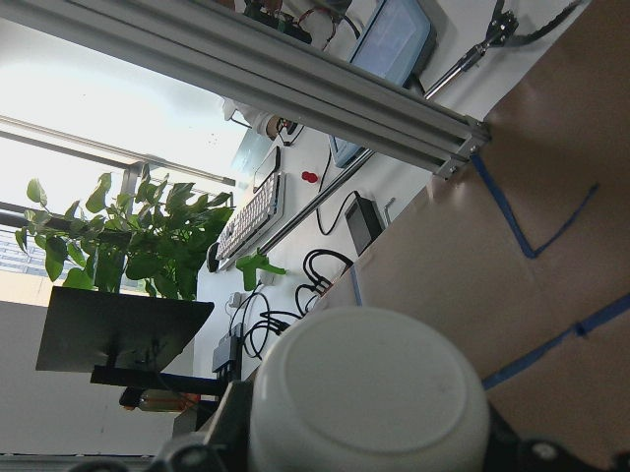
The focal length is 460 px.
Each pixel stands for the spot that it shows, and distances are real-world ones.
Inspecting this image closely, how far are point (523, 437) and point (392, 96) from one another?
313 millimetres

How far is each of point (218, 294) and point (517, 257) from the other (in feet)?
3.865

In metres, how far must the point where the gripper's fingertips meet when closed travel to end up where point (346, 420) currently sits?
0.055

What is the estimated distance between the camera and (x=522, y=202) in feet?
1.402

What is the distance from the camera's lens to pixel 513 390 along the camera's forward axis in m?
0.394

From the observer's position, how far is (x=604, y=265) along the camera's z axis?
1.144ft

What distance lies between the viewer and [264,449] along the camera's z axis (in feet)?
0.357

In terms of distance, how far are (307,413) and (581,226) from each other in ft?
1.136

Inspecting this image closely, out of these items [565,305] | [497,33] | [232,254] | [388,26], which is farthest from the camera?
[232,254]

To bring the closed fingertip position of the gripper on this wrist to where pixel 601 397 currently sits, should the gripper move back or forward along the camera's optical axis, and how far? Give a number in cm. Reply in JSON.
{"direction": "forward", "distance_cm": 16.9}

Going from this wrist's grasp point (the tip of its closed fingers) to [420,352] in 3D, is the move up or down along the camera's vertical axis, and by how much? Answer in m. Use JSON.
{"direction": "up", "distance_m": 0.025}

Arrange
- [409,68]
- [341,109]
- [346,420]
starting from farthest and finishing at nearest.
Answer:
[409,68]
[341,109]
[346,420]

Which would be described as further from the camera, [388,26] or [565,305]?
[388,26]

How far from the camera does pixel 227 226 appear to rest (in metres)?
1.469

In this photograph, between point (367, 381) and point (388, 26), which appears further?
point (388, 26)

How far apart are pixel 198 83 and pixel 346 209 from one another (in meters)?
0.458

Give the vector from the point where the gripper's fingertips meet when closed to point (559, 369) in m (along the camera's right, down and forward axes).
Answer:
(0.181, 0.048, 0.202)

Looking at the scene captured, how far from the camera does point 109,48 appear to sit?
348 mm

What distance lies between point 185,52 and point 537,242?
1.103 feet

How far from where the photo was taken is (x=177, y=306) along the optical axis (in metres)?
0.977

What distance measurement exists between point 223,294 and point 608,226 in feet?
3.897

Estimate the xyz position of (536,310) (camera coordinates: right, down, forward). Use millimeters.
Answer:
(188, 64, 391)

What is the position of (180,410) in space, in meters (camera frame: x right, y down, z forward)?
(-0.395, 0.506, 1.326)

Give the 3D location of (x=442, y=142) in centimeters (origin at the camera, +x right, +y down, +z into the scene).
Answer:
(12.8, -9.6, 46.7)

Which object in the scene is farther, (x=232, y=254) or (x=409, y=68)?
(x=232, y=254)

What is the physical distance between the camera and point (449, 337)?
1.545 feet

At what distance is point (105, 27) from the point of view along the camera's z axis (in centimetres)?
33.5
